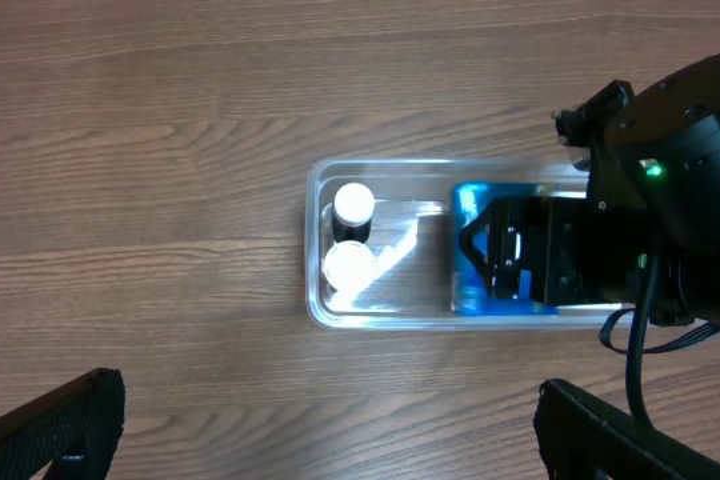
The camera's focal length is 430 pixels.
Along where the gripper points, the separation between its tips and the container seen at x=402, y=302 is 283 millimetres.
In this image, the container seen at x=402, y=302 sits on the gripper's right.
Depth-wise, along the approach, the bottle seen at x=355, y=198 lies in front of the fingers by 227 millimetres.
The horizontal offset in the image from the tool tip to the bottle seen at x=355, y=198 is 19 millimetres to the right.
